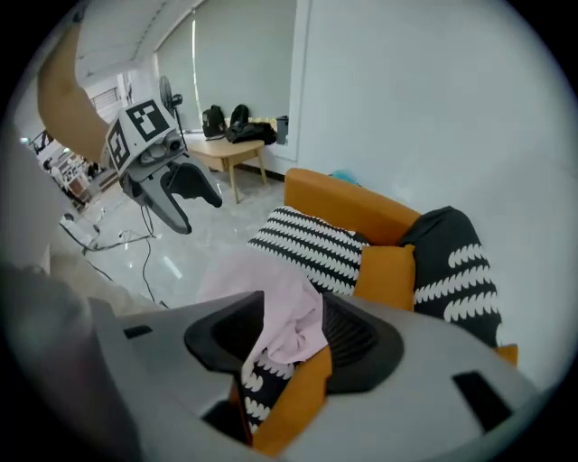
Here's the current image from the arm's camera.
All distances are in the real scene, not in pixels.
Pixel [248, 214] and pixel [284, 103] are 107.3 cm apart.
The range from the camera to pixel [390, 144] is 70.8 cm.
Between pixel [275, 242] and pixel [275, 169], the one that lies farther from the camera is pixel [275, 169].
